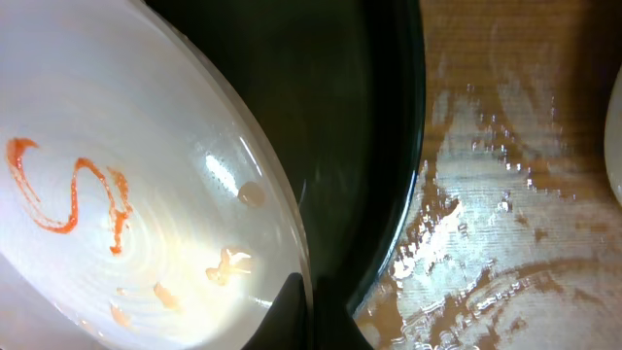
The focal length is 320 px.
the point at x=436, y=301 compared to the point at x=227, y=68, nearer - The point at x=227, y=68
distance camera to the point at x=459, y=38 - 128 millimetres
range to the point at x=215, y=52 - 127 millimetres
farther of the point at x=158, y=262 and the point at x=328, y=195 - The point at x=328, y=195
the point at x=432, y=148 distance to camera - 145 millimetres
